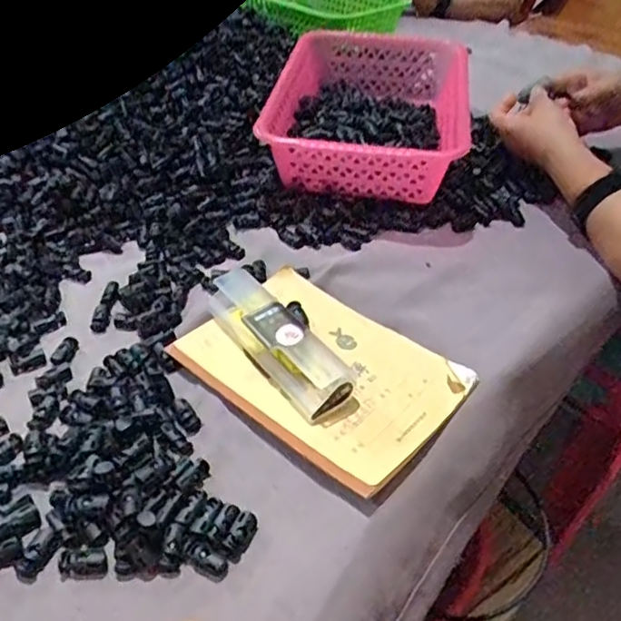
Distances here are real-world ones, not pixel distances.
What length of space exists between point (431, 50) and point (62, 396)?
23.67 inches

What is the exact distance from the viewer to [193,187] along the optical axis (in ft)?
2.10

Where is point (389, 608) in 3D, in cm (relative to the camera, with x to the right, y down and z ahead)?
(5.1, 19.0, 38.2)

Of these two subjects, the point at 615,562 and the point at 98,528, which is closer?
the point at 98,528

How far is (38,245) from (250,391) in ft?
0.94

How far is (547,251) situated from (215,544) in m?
0.43

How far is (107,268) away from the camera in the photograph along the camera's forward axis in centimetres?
59.1

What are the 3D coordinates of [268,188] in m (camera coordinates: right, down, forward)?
(-0.045, -0.131, 0.645)

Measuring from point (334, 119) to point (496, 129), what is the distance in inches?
7.48

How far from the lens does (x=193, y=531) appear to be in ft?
1.22

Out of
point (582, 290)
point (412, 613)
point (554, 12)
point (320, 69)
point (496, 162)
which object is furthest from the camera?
point (554, 12)

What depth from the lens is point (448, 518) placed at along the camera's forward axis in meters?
0.43

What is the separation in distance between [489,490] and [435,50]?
0.55 meters

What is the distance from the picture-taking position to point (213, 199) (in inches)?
24.91

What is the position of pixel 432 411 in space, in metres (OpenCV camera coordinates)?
(0.091, 0.075, 0.445)

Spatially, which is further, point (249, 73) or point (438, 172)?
point (249, 73)

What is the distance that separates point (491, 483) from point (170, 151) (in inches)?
18.50

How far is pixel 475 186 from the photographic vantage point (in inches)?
25.85

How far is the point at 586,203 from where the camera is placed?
2.002 feet

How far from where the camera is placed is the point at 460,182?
2.136ft

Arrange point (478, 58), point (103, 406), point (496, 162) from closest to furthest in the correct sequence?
point (103, 406) < point (496, 162) < point (478, 58)

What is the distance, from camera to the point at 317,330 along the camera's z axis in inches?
20.34

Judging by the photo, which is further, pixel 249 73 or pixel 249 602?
pixel 249 73
